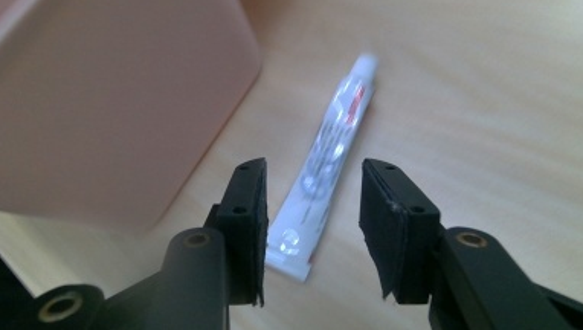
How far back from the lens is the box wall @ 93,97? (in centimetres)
about 12.7 centimetres
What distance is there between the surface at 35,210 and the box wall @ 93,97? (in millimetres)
about 54 millimetres
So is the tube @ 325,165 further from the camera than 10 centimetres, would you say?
yes
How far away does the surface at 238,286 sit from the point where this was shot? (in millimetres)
about 76 millimetres
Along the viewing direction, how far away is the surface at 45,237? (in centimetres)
about 22.5 centimetres
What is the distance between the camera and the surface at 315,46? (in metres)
about 0.221 metres
